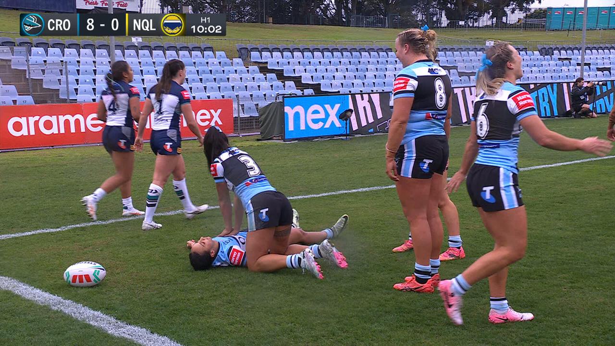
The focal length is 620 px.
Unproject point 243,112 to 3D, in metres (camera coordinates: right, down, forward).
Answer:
(-1.74, -1.65, 16.78)

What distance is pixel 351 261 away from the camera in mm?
5672

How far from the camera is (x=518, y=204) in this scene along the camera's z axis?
12.5 feet

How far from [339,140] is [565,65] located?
23632mm

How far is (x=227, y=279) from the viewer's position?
204 inches

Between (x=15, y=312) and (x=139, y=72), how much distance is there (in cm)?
1716

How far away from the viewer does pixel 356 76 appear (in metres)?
25.5

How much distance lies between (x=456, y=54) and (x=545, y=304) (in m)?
29.6

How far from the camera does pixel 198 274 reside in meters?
5.37

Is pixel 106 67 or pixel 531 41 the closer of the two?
pixel 106 67

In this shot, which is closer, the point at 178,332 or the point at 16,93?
the point at 178,332

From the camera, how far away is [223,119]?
634 inches

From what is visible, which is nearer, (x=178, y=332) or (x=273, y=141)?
(x=178, y=332)

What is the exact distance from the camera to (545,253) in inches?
229

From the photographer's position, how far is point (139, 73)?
67.5ft

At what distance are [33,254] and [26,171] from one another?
5.47m

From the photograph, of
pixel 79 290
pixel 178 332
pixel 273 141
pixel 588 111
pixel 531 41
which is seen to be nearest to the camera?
pixel 178 332

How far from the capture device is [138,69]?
2088 cm

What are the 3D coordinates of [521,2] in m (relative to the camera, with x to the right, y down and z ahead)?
(19.07, -15.25, 55.12)

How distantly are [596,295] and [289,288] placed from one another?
2.36 metres

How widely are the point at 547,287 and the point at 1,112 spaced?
472 inches

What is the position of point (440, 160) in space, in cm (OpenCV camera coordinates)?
(101, -9, 467)

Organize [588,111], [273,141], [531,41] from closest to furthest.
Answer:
[273,141]
[588,111]
[531,41]
